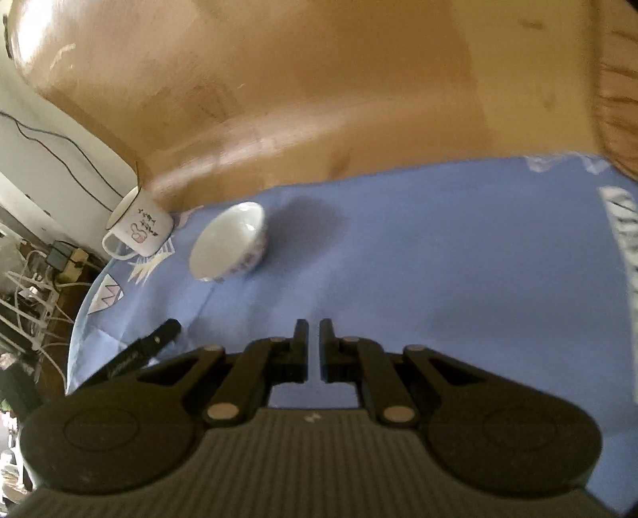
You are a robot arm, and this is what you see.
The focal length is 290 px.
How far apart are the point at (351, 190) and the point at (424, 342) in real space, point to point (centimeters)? 16.3 centimeters
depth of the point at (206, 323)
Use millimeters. 266 millimeters
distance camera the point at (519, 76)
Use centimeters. 18.9 centimeters
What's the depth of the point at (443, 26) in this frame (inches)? 7.2 inches
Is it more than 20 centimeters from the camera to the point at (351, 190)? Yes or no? yes
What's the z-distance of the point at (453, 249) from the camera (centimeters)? 18.8 centimeters
